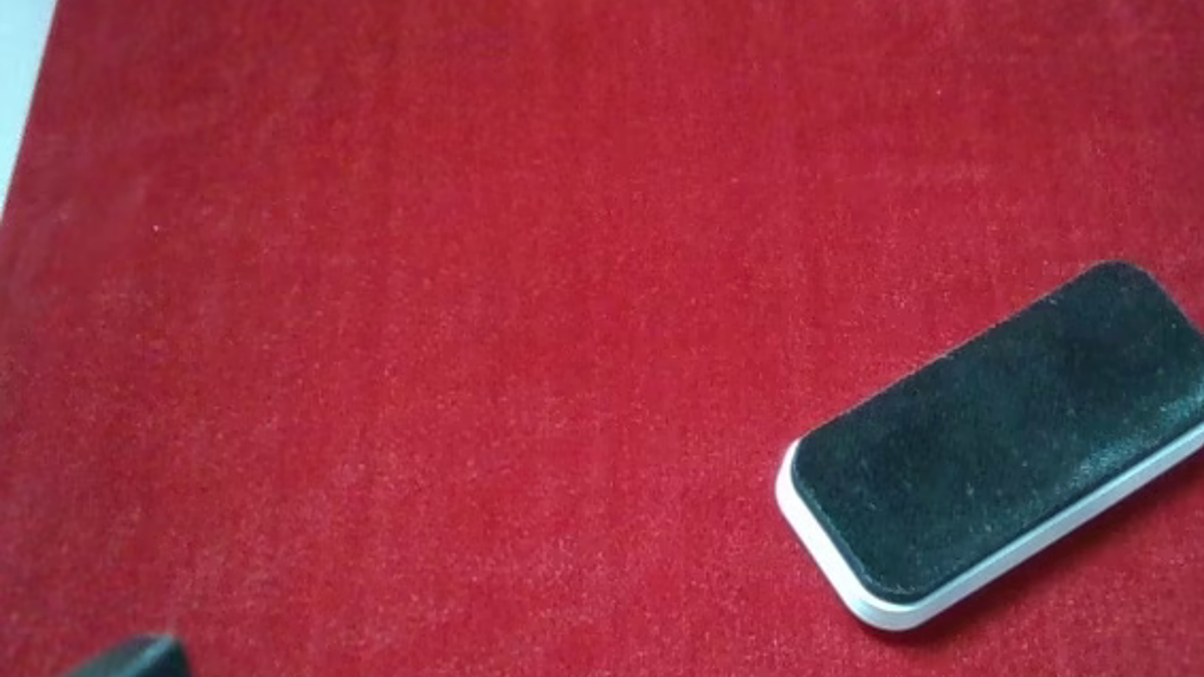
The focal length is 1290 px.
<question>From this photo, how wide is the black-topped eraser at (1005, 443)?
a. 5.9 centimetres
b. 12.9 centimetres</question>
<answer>a</answer>
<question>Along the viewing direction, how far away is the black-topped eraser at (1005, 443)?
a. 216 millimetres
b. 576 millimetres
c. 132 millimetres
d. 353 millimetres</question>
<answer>d</answer>
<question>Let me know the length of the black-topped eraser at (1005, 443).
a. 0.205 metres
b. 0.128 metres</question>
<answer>b</answer>
